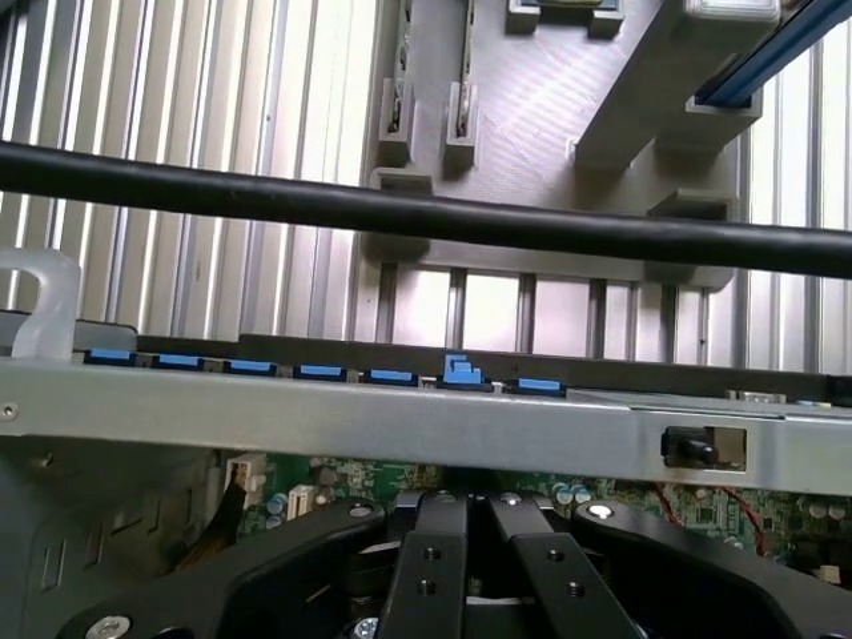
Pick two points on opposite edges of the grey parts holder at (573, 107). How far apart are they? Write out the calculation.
Real size ≈ 20.6 cm
Edges: (372, 92), (761, 110)
Apparent size = √((761 - 372)² + (110 - 92)²) = 389 px
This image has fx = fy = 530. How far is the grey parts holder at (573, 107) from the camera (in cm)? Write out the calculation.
Distance from the camera = focal length · real size / apparent size = 530 · 20.6 / 389 = 28.1 cm
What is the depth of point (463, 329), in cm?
29.5
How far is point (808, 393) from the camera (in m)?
0.27
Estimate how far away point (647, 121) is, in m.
0.24
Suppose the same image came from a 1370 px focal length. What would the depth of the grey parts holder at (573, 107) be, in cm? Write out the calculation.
Distance from the camera = focal length · real size / apparent size = 1370 · 20.6 / 389 = 72.6 cm
